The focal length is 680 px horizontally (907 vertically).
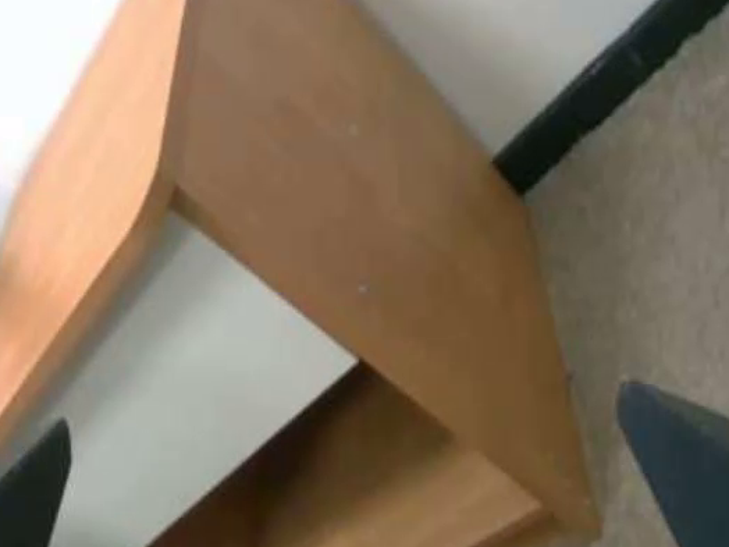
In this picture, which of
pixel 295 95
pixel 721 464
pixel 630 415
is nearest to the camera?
pixel 721 464

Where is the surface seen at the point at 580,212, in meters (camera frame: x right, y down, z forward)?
(0.228, -0.047, 0.754)

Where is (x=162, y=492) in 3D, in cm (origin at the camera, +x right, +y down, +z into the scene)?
(-16.1, 13.1, 51.9)

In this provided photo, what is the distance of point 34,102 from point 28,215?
0.390 ft

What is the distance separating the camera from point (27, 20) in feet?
2.15

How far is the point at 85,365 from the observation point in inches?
16.65

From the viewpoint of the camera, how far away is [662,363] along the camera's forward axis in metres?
0.62

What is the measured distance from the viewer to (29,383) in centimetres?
40.1

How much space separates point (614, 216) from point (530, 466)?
0.26m

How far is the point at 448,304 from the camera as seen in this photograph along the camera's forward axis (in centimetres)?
55.6

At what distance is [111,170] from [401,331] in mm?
209

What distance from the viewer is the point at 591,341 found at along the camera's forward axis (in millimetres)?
686

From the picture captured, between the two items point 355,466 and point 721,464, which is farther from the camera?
point 355,466

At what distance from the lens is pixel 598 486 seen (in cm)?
61.6

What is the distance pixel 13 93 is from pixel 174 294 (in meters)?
0.42

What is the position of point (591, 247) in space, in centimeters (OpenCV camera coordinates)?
(23.2, -1.9, 72.9)

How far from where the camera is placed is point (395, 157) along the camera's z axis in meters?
0.59

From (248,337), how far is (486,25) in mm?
412

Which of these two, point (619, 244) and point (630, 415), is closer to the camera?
point (630, 415)

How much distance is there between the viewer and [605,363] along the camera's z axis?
2.181 feet

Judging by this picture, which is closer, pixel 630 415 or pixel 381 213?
pixel 630 415

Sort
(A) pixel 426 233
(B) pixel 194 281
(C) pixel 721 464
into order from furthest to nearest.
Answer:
(A) pixel 426 233 > (B) pixel 194 281 > (C) pixel 721 464

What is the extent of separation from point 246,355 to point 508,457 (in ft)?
0.72
